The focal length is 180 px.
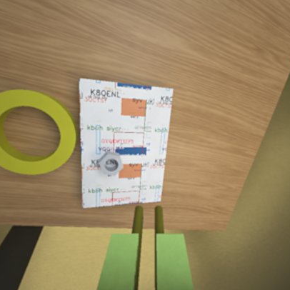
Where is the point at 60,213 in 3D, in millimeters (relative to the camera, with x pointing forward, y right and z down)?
(309, -145, 119)

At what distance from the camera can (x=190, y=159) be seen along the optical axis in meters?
0.35

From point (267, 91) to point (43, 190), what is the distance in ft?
1.48

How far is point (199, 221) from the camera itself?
1.296 ft

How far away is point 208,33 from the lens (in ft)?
0.97

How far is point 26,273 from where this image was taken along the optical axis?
1.28 meters

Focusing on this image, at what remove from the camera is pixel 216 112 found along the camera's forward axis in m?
0.34

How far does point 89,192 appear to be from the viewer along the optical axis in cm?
28.9

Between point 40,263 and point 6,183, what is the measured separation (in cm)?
139.9

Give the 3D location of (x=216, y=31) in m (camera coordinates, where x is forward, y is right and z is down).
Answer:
(0.297, 0.120, -0.185)

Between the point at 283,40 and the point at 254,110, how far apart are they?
133 mm

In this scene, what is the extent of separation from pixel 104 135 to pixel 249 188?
1.76 metres

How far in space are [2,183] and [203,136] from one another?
1.128ft

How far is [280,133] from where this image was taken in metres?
1.54

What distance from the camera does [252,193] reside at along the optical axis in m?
1.64

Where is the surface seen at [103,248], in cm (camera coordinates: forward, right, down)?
(138.7, -32.4, 82.8)

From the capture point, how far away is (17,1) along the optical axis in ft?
0.76
